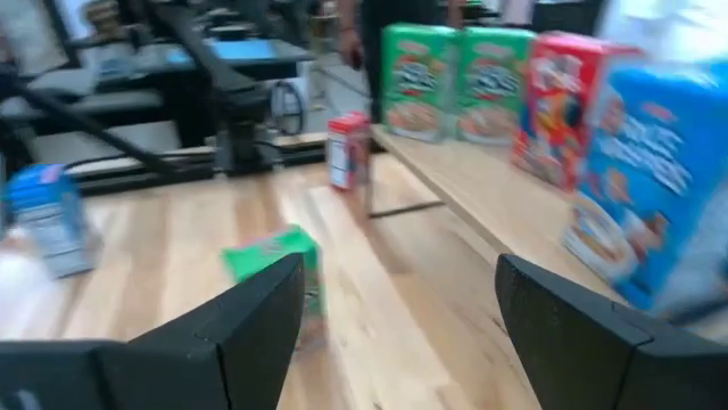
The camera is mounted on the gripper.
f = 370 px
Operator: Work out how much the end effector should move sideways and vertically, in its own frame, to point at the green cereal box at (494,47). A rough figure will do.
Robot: right by 12 cm; up by 8 cm
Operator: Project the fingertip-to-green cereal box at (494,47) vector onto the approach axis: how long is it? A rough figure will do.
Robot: about 33 cm
